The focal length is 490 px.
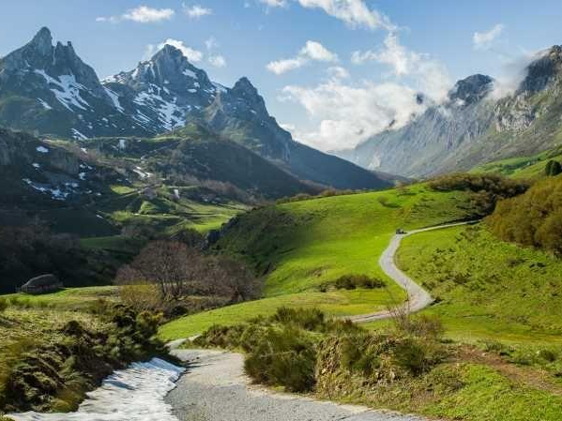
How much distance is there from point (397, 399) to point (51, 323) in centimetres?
1575

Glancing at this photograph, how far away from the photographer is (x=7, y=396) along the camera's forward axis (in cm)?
1396

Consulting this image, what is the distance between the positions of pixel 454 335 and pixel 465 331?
3809 millimetres

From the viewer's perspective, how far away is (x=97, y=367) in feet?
69.3

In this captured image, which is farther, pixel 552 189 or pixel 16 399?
pixel 552 189

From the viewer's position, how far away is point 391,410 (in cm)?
1474

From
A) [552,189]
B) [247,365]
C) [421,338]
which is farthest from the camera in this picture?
[552,189]

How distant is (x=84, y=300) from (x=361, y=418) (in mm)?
60077

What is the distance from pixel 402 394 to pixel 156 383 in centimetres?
1257

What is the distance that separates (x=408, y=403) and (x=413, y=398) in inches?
14.6

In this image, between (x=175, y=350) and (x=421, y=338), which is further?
(x=175, y=350)

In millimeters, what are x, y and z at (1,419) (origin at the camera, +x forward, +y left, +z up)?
(11143, 6213, -4655)

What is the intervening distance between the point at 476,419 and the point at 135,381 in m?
15.4

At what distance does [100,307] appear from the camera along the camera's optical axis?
3664cm

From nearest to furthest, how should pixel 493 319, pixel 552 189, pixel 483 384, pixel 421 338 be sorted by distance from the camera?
pixel 483 384, pixel 421 338, pixel 493 319, pixel 552 189

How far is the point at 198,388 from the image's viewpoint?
22.3m

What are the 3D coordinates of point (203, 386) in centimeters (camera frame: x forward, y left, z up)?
(2267, 355, -806)

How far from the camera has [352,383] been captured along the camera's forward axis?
57.7 feet

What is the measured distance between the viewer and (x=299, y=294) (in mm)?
60429

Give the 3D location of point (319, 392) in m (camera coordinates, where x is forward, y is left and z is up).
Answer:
(18.55, -1.45, -6.84)

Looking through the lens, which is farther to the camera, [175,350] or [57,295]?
[57,295]

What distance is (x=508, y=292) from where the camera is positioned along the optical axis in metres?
38.7

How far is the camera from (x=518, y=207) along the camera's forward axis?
46411mm
